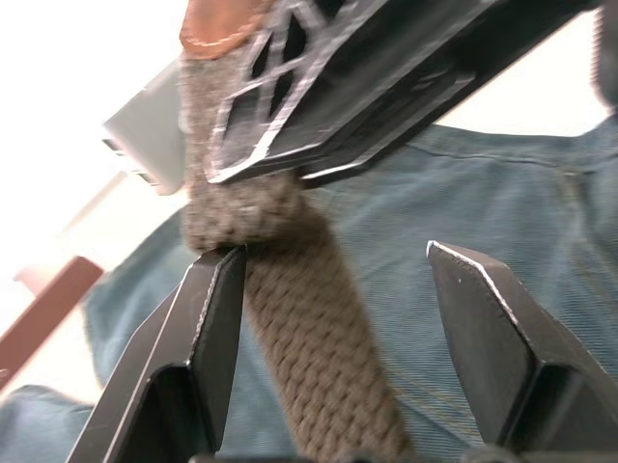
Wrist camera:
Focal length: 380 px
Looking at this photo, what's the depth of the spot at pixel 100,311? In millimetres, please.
around 341 mm
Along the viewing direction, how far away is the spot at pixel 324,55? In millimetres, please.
around 63 mm
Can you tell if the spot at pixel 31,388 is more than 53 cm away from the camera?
no
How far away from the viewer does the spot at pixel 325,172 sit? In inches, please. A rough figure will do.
around 3 in
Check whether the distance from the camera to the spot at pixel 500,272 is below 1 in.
no
